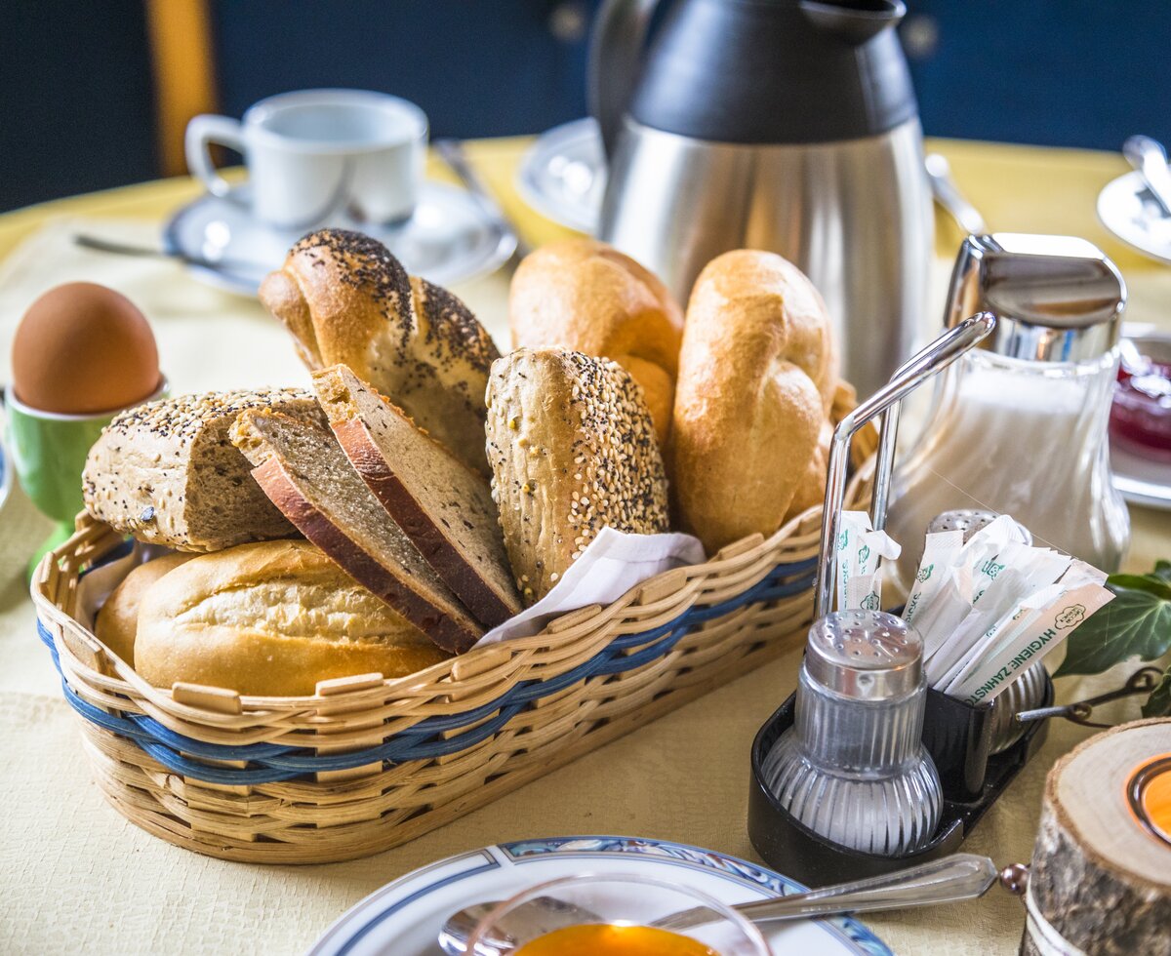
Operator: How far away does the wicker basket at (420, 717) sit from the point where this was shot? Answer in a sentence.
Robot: It's about 53.4 centimetres away.
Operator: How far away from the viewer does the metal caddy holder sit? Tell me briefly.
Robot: Close to 55.1 centimetres.
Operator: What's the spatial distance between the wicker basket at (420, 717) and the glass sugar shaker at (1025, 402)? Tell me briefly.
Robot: About 24.5 centimetres apart.
